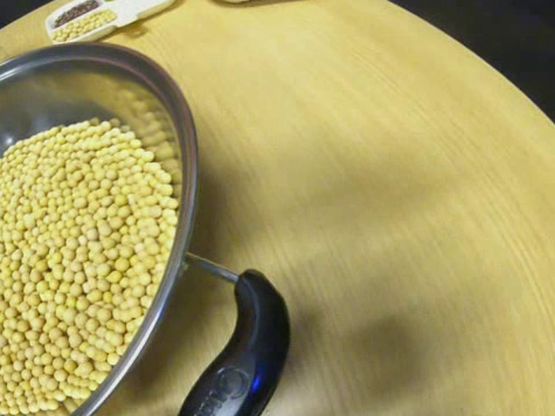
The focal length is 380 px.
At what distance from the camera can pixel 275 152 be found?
0.222m

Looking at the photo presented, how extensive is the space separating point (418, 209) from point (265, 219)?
0.271ft

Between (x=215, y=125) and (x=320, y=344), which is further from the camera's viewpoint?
(x=215, y=125)

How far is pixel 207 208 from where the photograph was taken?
206mm

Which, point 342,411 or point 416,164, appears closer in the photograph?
point 342,411

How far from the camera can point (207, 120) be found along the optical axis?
243 millimetres

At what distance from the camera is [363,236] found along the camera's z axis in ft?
0.622

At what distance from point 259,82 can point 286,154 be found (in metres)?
0.077

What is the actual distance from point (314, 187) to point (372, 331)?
0.086 metres

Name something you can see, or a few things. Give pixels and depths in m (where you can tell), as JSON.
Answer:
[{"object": "pot", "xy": [16, 257]}, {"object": "bench", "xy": [408, 196], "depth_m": 0.201}]

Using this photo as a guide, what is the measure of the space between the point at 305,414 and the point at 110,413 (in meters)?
0.094

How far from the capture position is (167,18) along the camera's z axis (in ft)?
1.105

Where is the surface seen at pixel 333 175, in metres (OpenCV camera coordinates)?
(0.031, -0.021, 0.211)

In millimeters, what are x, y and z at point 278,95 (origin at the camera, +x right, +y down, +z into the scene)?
(7, -85, 251)

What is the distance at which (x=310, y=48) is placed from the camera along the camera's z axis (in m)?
0.281

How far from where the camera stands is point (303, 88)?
0.253 m

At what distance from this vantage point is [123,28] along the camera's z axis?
33.9cm
